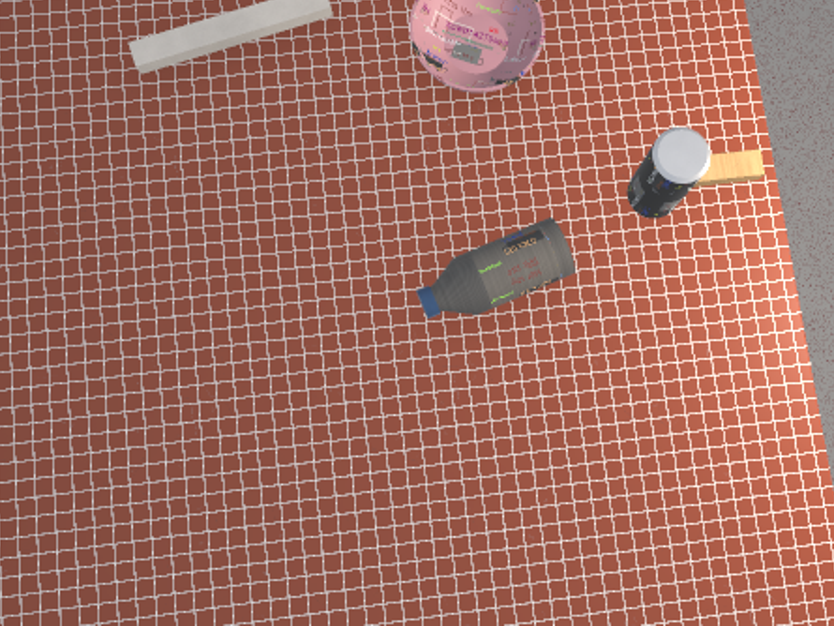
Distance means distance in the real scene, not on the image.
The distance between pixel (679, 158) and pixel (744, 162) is 15.1 centimetres.
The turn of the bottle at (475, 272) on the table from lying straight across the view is 23 degrees.
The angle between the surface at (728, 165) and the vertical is 90 degrees.
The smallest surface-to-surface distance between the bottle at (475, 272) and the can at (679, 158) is 8.8 centimetres.
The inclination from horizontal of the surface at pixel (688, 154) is 0 degrees.
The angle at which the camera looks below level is 81 degrees.
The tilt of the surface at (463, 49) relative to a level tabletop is 0 degrees.
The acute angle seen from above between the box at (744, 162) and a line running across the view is 7 degrees.
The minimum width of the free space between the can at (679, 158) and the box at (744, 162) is 0.7 centimetres.
